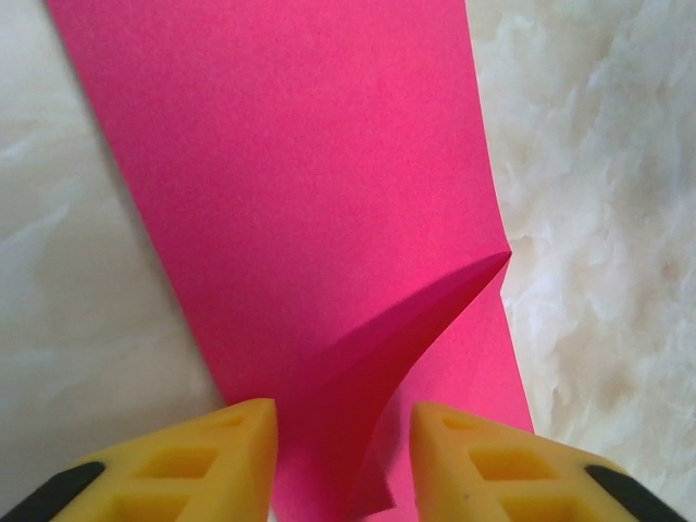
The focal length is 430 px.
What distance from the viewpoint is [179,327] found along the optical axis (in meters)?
0.090

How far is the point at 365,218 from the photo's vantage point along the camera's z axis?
0.359 feet

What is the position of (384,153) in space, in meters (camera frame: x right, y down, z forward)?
(0.011, -0.029, 0.111)

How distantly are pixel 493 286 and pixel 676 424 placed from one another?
6.75 inches

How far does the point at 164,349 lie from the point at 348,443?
0.171ft

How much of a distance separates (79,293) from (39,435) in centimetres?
2.7

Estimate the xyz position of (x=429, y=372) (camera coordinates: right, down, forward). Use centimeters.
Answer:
(2.6, 3.1, 12.4)

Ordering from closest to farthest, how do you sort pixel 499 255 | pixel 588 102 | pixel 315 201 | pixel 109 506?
pixel 109 506 → pixel 315 201 → pixel 499 255 → pixel 588 102

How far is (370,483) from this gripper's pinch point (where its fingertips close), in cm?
3.2

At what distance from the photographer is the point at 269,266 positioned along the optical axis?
96 millimetres

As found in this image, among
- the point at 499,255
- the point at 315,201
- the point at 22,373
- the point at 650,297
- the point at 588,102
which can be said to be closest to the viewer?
the point at 22,373

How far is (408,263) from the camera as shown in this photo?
0.387ft

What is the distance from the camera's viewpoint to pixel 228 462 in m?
0.064

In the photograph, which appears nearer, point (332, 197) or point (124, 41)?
point (124, 41)

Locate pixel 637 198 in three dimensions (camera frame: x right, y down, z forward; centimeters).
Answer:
(13.1, -2.9, 18.7)

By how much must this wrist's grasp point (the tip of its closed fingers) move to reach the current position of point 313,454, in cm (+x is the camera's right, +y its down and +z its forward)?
(-0.7, 1.2, 1.1)

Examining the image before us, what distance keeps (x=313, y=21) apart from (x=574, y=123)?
0.112m

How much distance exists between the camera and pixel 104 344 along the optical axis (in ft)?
0.270

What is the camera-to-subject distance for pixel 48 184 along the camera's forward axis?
0.249 ft

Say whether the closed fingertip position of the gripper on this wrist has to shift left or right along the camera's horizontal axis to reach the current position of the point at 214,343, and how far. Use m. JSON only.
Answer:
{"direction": "left", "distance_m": 0.028}

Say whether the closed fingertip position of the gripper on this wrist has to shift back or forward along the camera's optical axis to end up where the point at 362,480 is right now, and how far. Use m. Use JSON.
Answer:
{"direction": "forward", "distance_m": 0.018}

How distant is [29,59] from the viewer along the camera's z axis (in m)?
0.073

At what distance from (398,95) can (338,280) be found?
0.052 meters

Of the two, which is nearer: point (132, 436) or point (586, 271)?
point (132, 436)

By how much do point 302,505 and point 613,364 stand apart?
0.153m

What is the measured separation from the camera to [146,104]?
0.267 feet

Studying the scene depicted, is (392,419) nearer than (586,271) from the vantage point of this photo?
Yes
